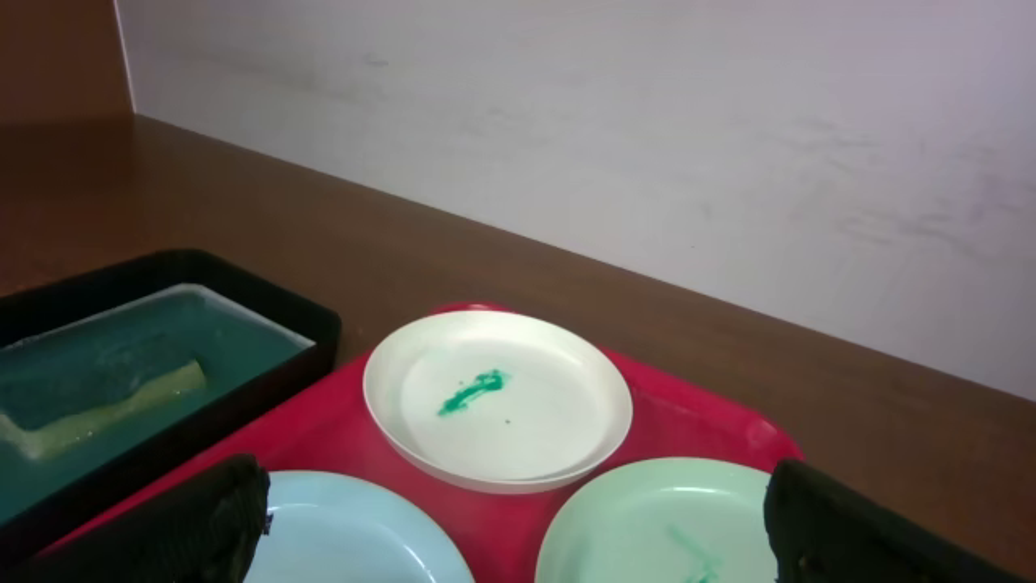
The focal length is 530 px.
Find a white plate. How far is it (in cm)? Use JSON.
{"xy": [512, 439], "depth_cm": 35.3}
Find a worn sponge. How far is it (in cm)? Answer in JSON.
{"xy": [62, 404], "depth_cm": 30.8}
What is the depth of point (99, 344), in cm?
36.7
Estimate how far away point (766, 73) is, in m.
0.51
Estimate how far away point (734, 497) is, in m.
0.32
